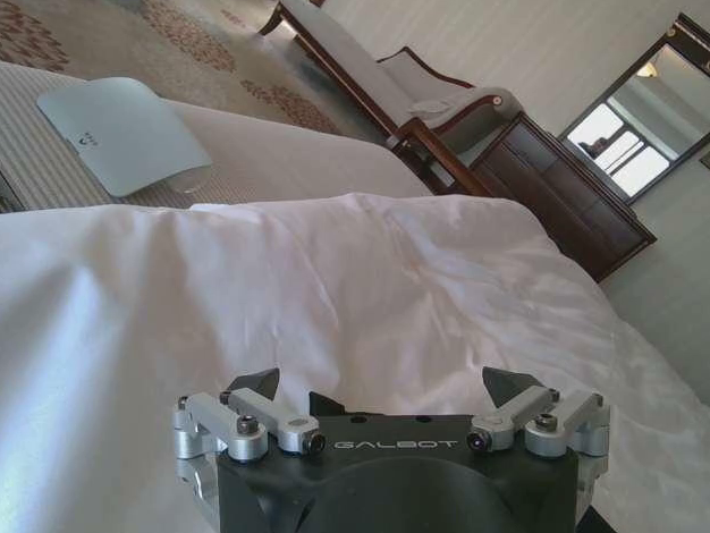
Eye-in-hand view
The scene depth at the spot at [441, 290] is 63.3 cm.
From where the picture was taken, the wrinkly white duvet at pixel [334, 279] is about 38.5 cm away.
The spot at [575, 183] appears at a camera distance of 275.2 cm.
From the lens, the spot at [57, 149] is about 55.4 cm away.
The distance between the camera and the spot at [614, 369] comes out to 85.8 cm.
The spot at [678, 379] is more remote from the camera than the spot at [138, 158] by 70.0 cm.
The distance between the lens and the spot at [582, 90] is 303.6 cm.
The direct distance between the spot at [138, 158] and the wrinkly white duvet at pixel [334, 279] works out to 36.7 cm.
